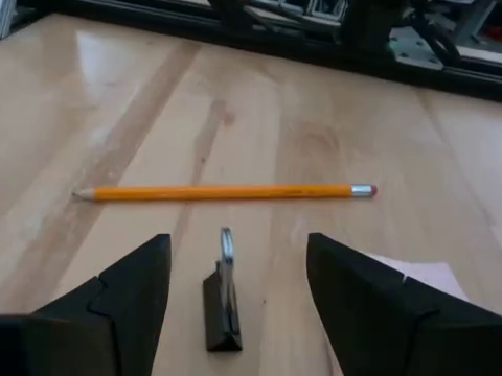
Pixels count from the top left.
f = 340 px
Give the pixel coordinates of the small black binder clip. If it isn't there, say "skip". 223,298
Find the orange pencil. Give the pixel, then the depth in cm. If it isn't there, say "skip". 224,192, 20 centimeters
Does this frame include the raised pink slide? No.
